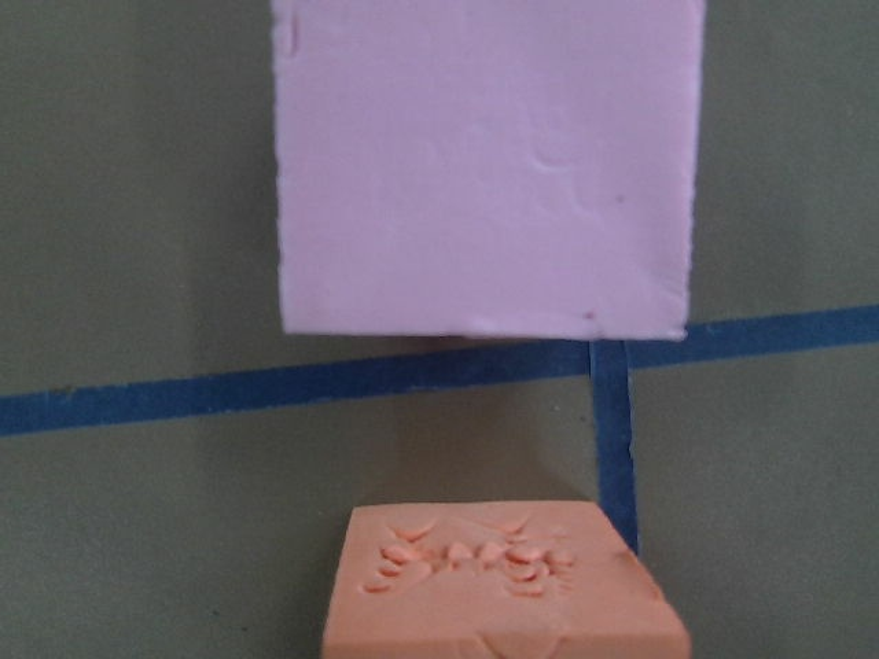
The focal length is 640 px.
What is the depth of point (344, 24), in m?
0.09
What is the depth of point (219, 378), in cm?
15.4
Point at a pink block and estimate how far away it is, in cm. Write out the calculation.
Location: (480, 164)
Edge pixels: (279, 169), (694, 169)
Size in the image = 694 - 279 = 415 px
Physical size ≈ 6.1 cm
Depth = focal length · physical size / size in the image = 640 · 6.1 / 415 = 9.4 cm
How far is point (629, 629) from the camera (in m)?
0.11
